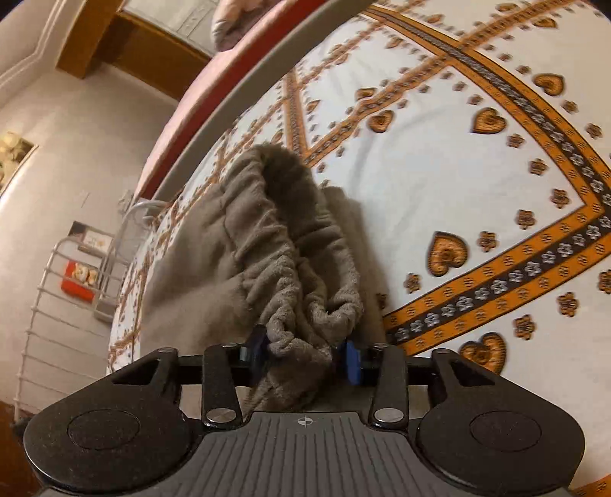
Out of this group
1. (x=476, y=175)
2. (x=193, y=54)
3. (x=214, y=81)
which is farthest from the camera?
(x=193, y=54)

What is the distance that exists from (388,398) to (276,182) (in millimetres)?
140

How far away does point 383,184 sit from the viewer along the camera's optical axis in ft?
0.616

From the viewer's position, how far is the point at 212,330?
159mm

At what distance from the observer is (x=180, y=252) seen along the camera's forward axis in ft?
0.639

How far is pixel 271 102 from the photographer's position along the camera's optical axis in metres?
0.431

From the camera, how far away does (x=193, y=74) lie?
10.529ft

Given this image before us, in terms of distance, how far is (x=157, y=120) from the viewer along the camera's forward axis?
3325 mm

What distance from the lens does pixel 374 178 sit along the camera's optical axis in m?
0.196

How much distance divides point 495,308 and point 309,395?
3.94 inches

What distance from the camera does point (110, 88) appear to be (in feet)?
9.217

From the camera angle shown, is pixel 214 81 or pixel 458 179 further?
pixel 214 81

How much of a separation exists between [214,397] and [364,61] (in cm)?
35.4

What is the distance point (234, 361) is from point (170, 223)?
0.611m

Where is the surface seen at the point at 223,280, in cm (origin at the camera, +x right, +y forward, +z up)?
(-4.9, 16.4, -1.0)

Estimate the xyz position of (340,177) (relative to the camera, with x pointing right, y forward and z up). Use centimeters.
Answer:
(2.8, 22.4, 7.0)

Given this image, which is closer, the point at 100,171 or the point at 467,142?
the point at 467,142

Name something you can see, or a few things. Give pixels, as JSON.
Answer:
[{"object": "metal rack", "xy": [50, 290]}]
